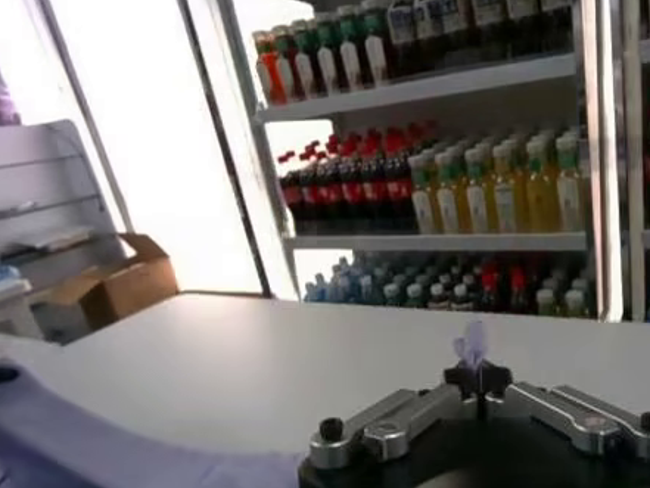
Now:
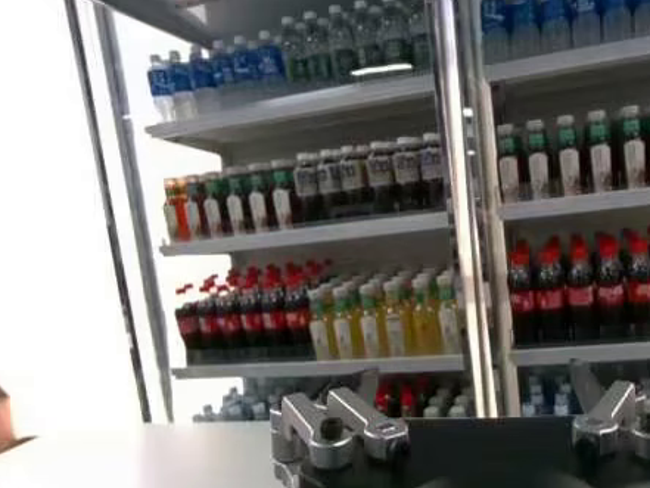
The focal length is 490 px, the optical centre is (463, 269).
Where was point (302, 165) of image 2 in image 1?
[396, 4]
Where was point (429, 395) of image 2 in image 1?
[542, 277]
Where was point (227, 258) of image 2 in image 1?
[329, 123]
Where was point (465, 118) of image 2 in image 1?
out of view
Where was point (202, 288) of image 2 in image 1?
[303, 156]
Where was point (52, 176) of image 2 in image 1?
[165, 43]
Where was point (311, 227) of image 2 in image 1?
[411, 82]
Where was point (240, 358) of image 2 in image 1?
[345, 230]
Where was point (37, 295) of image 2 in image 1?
[173, 165]
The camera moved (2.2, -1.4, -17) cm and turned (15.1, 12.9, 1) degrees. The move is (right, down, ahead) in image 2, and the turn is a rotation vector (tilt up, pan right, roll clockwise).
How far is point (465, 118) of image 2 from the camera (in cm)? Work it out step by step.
Same point in image 1: out of view, so can't triangulate
Depth ~ 106.6 cm
